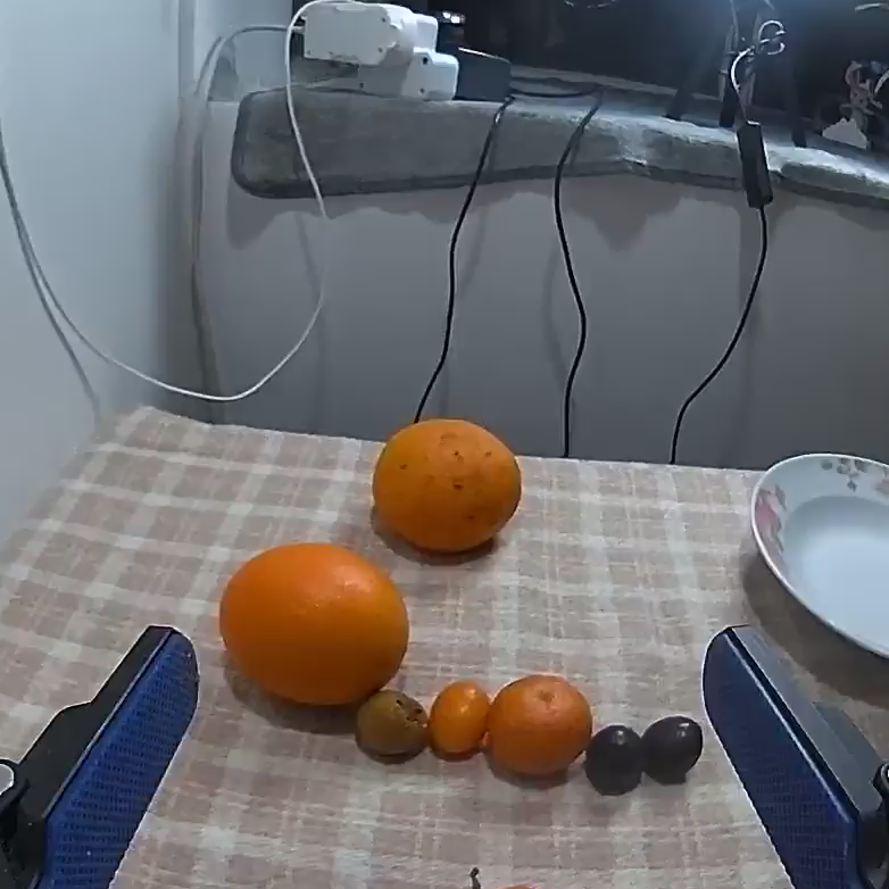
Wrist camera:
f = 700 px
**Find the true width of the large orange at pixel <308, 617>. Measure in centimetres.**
Maybe 7.2 centimetres.

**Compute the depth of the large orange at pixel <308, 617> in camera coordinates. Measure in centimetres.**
That's 24.0 centimetres.

